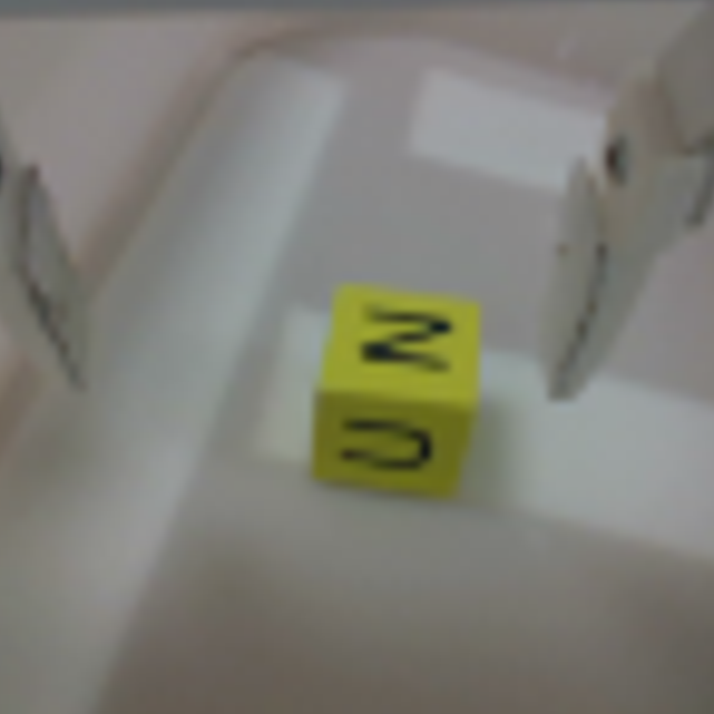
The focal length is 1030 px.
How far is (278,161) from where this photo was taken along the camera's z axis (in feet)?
1.047

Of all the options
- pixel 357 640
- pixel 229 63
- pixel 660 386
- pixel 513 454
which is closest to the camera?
pixel 357 640

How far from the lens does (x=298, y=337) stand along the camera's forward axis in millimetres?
275

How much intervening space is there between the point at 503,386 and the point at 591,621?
2.64 inches

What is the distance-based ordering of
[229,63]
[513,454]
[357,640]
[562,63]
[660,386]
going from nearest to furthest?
[357,640] < [513,454] < [660,386] < [229,63] < [562,63]

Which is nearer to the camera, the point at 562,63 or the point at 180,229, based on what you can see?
the point at 180,229

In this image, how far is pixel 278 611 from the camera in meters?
0.223

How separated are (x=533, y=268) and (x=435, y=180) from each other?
4.5 cm

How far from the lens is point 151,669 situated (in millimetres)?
211

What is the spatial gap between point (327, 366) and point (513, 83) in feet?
0.603

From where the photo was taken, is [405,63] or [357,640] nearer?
[357,640]

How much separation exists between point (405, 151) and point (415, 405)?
0.134m

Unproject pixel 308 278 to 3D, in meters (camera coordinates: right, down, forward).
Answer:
(-0.014, -0.022, 0.289)

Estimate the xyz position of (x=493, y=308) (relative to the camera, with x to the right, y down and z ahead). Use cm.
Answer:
(3.9, -1.4, 29.2)

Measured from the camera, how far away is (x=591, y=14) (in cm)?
36.3

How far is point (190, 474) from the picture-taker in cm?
24.2

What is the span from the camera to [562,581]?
238 mm

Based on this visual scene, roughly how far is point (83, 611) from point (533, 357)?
13.5 centimetres

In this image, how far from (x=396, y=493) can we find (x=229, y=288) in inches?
3.02

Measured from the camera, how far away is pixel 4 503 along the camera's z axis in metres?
0.230

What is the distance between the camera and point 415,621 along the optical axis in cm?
22.6

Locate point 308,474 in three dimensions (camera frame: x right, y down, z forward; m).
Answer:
(-0.012, 0.028, 0.247)

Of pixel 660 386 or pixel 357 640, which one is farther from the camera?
pixel 660 386
